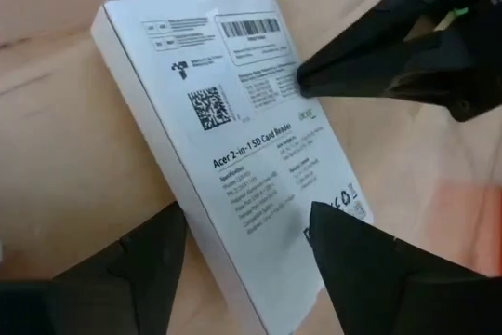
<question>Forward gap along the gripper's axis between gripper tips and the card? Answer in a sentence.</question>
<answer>Moving straight along its axis, the tool tip reaches the level of the card after 0.3 inches.</answer>
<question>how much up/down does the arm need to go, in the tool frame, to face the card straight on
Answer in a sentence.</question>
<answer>For the arm to point straight at the card, its up/down shift in the gripper's own frame is 0.9 inches up.</answer>
